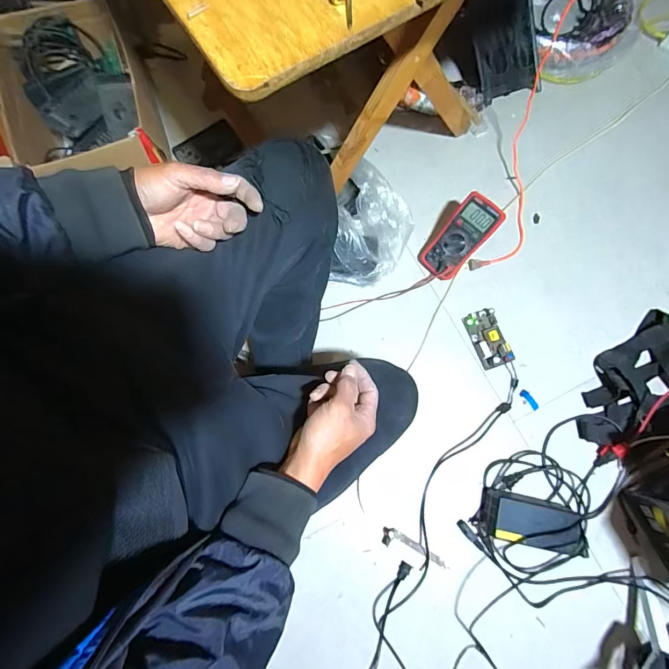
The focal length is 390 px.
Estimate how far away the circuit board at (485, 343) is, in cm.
87.7
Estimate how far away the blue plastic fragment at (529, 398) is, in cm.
86.3
